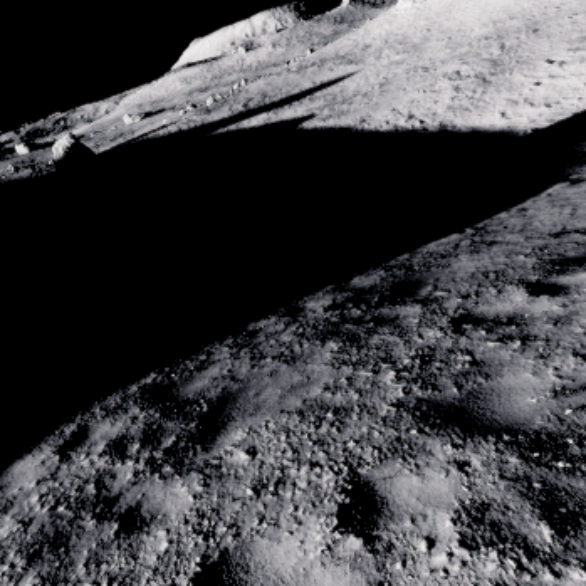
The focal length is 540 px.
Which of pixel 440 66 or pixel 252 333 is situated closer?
pixel 252 333

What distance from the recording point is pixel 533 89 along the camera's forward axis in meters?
34.8

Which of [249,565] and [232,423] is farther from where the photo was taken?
[232,423]

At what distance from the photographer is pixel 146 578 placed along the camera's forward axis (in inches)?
139

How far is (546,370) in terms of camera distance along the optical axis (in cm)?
438

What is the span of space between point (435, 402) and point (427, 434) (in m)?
0.53

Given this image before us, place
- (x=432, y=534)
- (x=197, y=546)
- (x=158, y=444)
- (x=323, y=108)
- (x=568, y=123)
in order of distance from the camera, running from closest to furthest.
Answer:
(x=432, y=534) → (x=197, y=546) → (x=158, y=444) → (x=568, y=123) → (x=323, y=108)

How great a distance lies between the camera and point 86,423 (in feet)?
21.9

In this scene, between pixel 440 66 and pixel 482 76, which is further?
pixel 440 66

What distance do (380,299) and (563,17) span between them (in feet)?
154

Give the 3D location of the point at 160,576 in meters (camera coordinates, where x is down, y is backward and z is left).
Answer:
(1.95, -3.50, 0.90)

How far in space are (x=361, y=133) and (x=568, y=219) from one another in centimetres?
3311

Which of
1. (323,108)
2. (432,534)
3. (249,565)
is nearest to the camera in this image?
(432,534)

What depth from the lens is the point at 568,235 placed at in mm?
8827

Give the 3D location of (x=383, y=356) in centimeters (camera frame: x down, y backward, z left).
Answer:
(74, -587, -102)

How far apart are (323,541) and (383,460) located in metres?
0.83

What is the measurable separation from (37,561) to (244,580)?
2012mm

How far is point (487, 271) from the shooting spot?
8032 mm

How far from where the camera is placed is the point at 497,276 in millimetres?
7540

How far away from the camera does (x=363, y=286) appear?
31.7ft

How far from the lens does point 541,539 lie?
269 cm

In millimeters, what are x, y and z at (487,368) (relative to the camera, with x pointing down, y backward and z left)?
(710, -4773, -1790)

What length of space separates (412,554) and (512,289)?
462 cm
